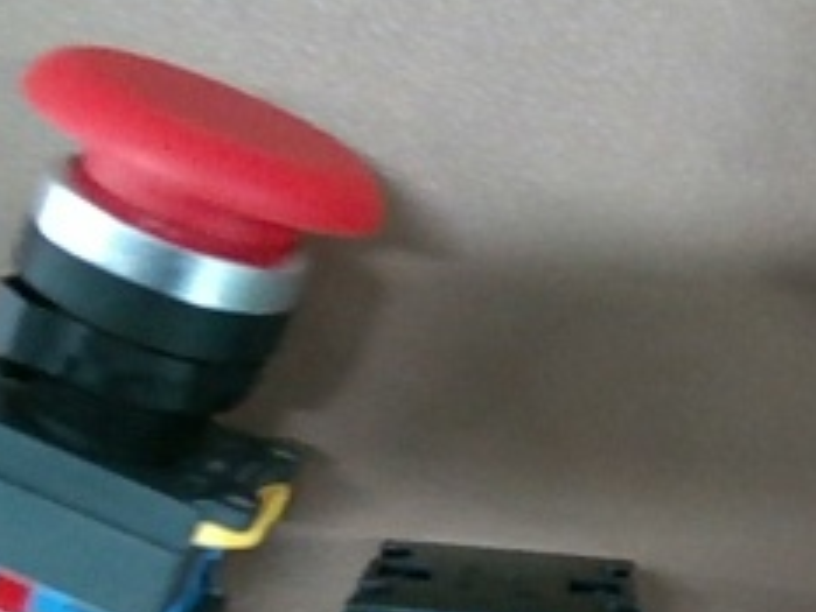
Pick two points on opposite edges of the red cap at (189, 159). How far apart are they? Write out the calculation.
Real span ~ 3.7 cm
Edge pixels: (29, 95), (370, 232)
Span in the image = sqrt((370 - 29)**2 + (232 - 95)**2) = 367 px
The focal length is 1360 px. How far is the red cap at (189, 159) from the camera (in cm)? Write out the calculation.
Depth = focal length * real span / span in the image = 1360 * 3.7 / 367 = 13.7 cm
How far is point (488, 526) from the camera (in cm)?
17.6
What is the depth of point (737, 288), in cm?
17.1
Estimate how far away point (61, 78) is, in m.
0.139
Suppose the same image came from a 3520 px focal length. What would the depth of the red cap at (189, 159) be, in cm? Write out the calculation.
Depth = focal length * real span / span in the image = 3520 * 3.7 / 367 = 35.5 cm
